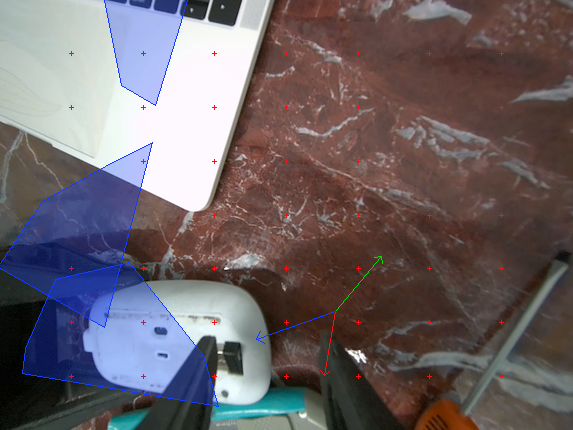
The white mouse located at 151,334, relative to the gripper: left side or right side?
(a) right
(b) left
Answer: b
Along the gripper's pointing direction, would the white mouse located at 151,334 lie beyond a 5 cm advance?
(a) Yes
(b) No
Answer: b
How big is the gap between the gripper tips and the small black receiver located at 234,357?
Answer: 2.3 cm
